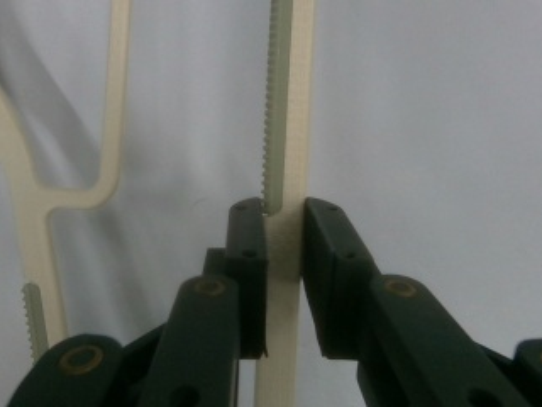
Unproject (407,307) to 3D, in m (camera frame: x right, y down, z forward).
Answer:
(0.023, 0.018, 0.064)

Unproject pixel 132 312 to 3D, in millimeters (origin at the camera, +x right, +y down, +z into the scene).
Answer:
(-56, 45, 147)

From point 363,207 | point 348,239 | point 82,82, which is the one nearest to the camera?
point 348,239

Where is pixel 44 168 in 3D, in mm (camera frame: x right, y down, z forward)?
(-84, -13, 131)

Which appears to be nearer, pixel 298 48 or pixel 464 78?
pixel 298 48

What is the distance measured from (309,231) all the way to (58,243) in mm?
102

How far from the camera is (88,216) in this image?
13.9 centimetres

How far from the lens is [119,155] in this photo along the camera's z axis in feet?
0.45

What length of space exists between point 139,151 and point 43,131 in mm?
36

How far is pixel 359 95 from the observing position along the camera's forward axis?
0.473 ft

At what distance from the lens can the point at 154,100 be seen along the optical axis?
135 mm

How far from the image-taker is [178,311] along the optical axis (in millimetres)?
60

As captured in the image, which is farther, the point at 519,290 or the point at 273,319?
the point at 519,290

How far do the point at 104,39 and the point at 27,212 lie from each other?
0.07 metres

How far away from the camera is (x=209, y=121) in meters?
0.14

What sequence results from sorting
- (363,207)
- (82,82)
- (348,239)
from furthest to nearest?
(363,207)
(82,82)
(348,239)

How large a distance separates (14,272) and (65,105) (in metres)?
0.07

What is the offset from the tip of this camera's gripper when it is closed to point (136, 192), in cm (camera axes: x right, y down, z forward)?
(-5.4, -1.1, 2.7)

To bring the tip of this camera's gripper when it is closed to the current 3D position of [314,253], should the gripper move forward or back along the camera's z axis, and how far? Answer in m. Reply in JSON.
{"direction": "back", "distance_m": 0.029}

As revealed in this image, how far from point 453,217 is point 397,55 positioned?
69 millimetres

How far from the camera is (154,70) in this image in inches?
5.24

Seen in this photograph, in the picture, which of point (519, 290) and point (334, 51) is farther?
point (519, 290)

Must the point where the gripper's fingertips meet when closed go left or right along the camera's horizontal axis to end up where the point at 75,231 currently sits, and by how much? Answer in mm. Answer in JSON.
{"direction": "left", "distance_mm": 77}

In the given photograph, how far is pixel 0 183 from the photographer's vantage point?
132 millimetres

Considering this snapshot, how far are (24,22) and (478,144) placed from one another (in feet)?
0.58

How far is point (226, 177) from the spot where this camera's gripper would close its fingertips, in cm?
3.9

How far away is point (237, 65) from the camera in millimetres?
137
